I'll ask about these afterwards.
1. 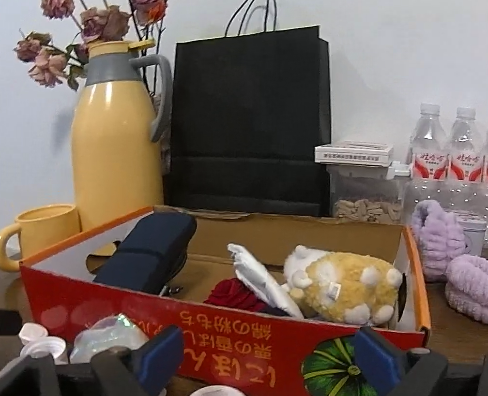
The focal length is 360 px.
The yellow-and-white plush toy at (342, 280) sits 24.7 centimetres from the camera.
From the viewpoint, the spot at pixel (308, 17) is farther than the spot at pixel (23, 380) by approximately 51.5 centimetres.
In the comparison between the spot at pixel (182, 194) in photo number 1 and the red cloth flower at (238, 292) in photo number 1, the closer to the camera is the red cloth flower at (238, 292) in photo number 1.
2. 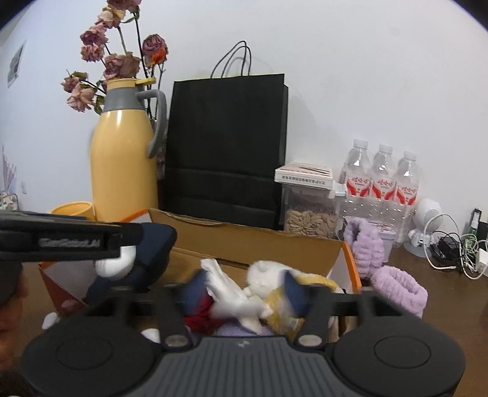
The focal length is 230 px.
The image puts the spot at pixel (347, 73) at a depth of 40.2 centimetres.
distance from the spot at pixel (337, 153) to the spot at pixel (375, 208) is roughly 15.2 centimetres
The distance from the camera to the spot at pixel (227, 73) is 47.6 centimetres.
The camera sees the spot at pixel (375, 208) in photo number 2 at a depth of 43.7 centimetres.
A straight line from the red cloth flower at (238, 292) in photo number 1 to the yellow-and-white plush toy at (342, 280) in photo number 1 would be 9.4 centimetres long.
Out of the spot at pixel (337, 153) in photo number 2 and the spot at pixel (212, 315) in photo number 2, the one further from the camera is the spot at pixel (337, 153) in photo number 2.
